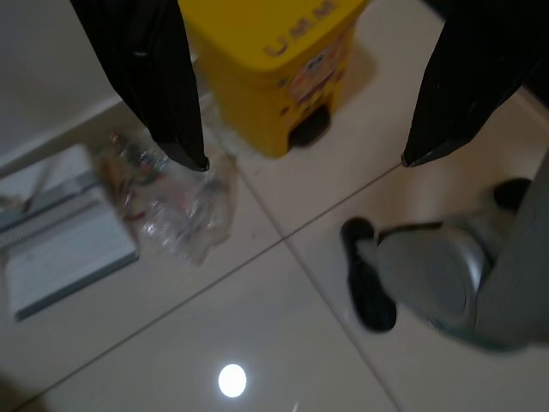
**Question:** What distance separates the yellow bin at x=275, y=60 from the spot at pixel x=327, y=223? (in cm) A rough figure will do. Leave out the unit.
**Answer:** 33

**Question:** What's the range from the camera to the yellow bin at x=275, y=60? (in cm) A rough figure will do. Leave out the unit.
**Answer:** 35

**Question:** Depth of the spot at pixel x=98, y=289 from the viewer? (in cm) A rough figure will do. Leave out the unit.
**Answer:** 55

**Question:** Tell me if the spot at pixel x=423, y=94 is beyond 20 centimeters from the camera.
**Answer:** no

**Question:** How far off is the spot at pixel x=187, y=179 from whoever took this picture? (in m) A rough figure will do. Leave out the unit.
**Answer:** 0.57

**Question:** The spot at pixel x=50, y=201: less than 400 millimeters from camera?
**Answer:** no

